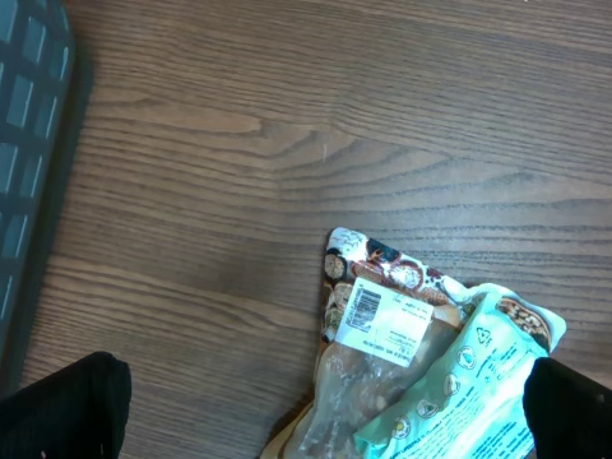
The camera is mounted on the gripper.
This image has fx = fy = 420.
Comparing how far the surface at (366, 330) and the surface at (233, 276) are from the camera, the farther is the surface at (233, 276).
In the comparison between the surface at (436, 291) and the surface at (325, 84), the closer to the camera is the surface at (436, 291).
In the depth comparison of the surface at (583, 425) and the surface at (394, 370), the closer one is the surface at (583, 425).
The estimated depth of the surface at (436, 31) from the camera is 28.0 centimetres.
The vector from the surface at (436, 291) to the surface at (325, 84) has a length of 15.6 centimetres.
